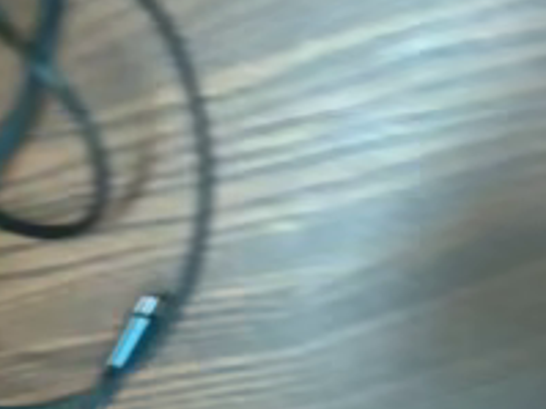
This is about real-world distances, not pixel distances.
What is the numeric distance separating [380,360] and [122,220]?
0.097 metres

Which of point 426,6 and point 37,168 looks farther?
point 37,168

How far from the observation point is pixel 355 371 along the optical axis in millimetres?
287

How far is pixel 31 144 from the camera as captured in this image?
0.998ft

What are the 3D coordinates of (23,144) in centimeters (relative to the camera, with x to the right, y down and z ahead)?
(-8.6, -2.1, 30.5)

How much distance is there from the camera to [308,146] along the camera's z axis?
0.935ft

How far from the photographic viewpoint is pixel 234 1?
28.6 centimetres

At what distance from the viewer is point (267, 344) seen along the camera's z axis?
11.53 inches

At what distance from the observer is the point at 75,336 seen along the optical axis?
0.306 m

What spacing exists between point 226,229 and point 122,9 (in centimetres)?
8.0

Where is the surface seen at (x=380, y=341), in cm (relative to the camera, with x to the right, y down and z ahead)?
(3.4, 4.4, 28.5)

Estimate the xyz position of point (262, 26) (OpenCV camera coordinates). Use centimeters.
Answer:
(-0.4, -5.6, 28.5)

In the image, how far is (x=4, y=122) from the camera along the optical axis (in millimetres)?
302

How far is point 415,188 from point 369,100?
0.031 meters

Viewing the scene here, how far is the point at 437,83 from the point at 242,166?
0.066 meters

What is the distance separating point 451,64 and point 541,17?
2.9 centimetres

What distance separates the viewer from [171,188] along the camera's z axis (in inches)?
11.62

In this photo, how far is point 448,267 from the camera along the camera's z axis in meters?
0.279

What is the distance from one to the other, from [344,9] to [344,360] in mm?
111
